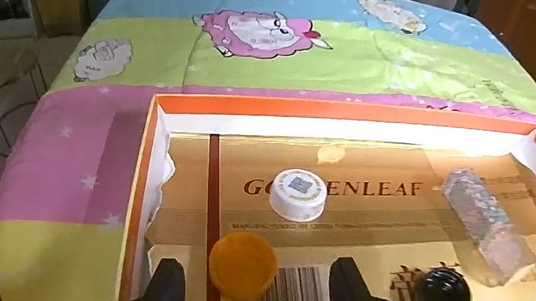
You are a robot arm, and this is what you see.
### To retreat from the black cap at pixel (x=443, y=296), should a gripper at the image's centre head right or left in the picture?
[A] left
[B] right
A

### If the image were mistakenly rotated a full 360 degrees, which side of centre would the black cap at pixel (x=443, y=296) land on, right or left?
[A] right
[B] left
A

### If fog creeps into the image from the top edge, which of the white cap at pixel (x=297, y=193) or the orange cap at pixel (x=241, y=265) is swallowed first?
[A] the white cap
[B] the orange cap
A

